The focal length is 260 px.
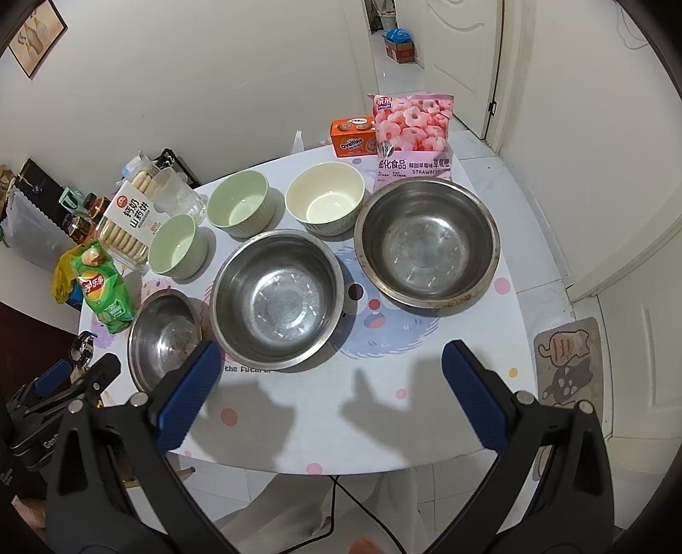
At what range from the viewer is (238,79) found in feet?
2.464

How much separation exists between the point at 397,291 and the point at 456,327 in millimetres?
97

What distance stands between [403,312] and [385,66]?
258.7 cm

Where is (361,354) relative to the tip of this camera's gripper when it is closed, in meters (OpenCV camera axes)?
(0.038, 0.071, 0.184)

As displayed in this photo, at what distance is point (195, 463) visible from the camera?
2.963 ft

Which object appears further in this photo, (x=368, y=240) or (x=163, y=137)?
(x=163, y=137)

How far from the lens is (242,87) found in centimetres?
78.8

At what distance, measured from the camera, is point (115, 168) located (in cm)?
93.4

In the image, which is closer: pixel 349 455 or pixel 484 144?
pixel 349 455

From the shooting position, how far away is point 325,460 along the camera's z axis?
0.868 ft

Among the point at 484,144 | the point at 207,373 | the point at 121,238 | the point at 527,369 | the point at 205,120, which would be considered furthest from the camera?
the point at 484,144

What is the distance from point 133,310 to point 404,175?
542 mm

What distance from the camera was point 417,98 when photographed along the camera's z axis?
322 millimetres

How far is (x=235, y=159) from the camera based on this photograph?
111.6 centimetres

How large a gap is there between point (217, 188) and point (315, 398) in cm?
37.2

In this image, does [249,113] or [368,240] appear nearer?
[368,240]

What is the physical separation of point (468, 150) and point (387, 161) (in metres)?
1.282

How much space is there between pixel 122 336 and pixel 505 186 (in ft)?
5.435

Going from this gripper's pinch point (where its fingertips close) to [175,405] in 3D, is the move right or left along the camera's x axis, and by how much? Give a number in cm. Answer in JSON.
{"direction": "left", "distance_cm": 5.4}

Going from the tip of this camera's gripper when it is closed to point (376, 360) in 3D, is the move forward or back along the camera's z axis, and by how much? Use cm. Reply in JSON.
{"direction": "forward", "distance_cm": 17.6}

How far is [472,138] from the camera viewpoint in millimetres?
1289

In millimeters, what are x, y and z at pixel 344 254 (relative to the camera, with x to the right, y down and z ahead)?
(21, -20, 373)

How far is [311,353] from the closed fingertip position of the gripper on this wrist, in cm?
16.1

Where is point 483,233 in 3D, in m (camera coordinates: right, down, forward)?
(0.201, -0.046, 0.298)

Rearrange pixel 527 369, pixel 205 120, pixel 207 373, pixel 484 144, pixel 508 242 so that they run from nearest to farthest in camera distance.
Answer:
pixel 207 373 < pixel 527 369 < pixel 205 120 < pixel 508 242 < pixel 484 144

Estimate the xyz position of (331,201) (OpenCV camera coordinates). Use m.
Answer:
(0.003, -0.108, 0.416)

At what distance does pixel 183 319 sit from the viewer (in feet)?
1.271
